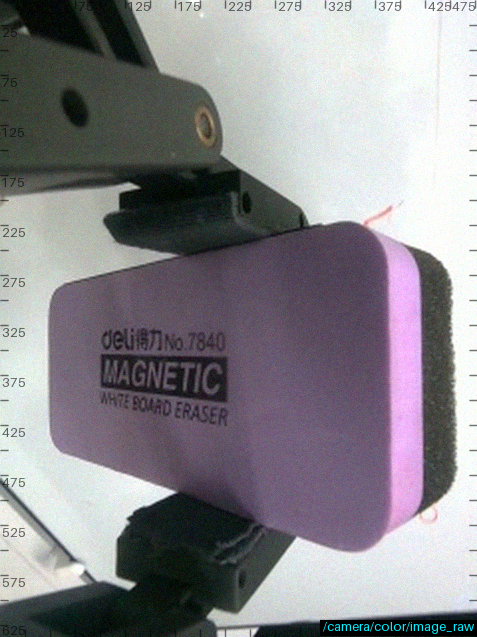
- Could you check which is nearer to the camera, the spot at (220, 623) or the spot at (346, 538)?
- The spot at (346, 538)
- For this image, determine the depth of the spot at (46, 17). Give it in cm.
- 6.9 cm
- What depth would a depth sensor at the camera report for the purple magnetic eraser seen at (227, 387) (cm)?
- 9.1 cm
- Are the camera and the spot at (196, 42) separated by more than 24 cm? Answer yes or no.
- No
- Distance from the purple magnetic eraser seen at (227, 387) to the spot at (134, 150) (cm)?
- 4.9 cm
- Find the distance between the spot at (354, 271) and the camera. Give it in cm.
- 7.4 cm
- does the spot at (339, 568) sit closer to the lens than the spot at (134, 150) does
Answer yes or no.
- No
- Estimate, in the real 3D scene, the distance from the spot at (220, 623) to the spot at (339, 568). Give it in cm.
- 12.5 cm
